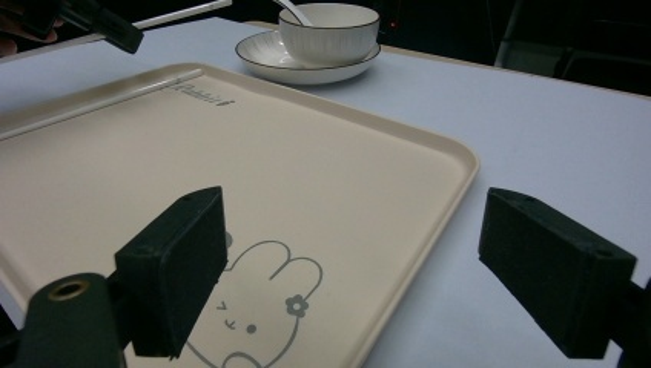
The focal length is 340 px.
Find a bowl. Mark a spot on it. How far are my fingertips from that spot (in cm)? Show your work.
Where the fingertips would meet: pixel (351, 203), depth ≈ 11.2 cm
Bowl: pixel (335, 42), depth ≈ 35.2 cm
Forward = object depth - fingertip depth = 35.2 - 11.2 = 24.0 cm
Right of the fingertips ≈ 0.2 cm
Down from the fingertips ≈ -15.6 cm
Total distance = √(forward² + right² + down²) = √(24.0² + 0.2² + (-15.6)²) = 28.6 cm
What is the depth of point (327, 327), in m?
0.156
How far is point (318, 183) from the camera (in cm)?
24.4
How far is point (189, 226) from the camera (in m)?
0.075
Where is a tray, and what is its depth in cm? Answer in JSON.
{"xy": [344, 183], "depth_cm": 24.4}
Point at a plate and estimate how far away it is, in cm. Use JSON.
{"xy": [300, 74], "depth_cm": 36.1}
